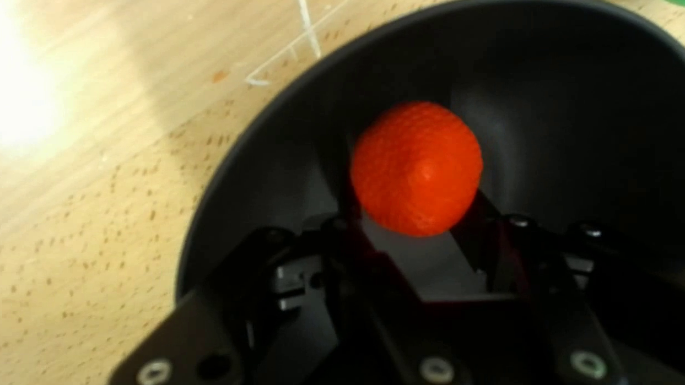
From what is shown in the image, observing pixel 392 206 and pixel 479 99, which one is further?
pixel 479 99

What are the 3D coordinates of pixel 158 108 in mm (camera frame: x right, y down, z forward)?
(-67, -30, 148)

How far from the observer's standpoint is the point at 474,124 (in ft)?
0.547

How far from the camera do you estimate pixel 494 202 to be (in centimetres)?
18.4

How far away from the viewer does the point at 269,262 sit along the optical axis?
10.7cm

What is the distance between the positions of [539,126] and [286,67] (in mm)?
103

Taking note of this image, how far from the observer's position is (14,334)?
0.181 metres

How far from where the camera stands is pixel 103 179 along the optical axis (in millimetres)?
156

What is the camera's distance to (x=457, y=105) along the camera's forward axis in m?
0.161

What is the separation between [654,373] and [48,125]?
186 millimetres

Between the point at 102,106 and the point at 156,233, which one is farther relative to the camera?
the point at 156,233

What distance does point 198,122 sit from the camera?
15.2 centimetres

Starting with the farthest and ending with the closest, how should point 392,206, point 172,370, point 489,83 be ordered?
point 489,83 > point 392,206 > point 172,370

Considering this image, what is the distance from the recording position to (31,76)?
13.7cm

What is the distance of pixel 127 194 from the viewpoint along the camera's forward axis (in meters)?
0.161

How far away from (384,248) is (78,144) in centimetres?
12.9

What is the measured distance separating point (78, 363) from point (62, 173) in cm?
9.9

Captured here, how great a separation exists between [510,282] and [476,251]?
0.039 meters

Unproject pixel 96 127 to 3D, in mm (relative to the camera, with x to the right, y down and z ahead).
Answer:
(-89, -24, 148)

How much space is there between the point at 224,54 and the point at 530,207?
143 mm

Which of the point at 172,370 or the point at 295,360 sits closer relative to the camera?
the point at 172,370

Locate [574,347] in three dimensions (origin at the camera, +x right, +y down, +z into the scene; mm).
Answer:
(40, 27, 69)

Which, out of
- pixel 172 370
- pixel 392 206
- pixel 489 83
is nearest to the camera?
pixel 172 370
